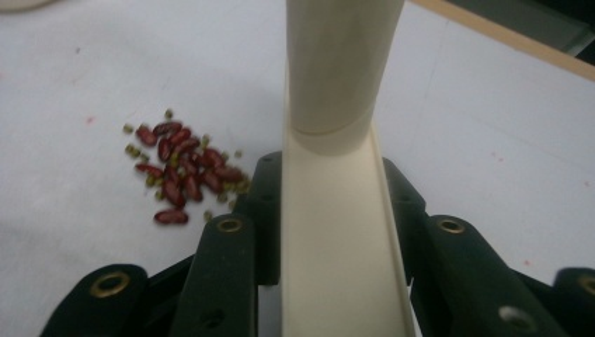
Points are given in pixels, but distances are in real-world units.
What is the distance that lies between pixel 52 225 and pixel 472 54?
362mm

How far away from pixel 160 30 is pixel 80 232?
0.162 meters

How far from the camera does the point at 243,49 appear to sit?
236mm

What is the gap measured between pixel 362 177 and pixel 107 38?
0.219 meters

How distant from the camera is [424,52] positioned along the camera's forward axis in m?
0.288

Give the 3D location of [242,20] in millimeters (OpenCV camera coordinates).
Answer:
(-47, -125, 258)

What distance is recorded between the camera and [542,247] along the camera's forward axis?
18.8cm

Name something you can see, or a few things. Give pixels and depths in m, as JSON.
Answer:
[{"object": "beans", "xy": [192, 190], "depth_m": 0.159}]

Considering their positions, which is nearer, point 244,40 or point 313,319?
point 313,319

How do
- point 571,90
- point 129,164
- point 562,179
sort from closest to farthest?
1. point 129,164
2. point 562,179
3. point 571,90

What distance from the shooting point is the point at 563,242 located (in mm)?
194

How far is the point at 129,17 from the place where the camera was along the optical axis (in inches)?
9.06

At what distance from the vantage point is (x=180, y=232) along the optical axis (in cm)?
14.7

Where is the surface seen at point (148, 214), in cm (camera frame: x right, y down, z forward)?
(-7.3, 2.3, 14.9)

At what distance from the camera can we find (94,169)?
157mm

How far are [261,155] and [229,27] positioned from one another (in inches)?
5.12

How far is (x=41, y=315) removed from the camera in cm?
11.9

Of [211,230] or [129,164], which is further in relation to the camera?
[129,164]
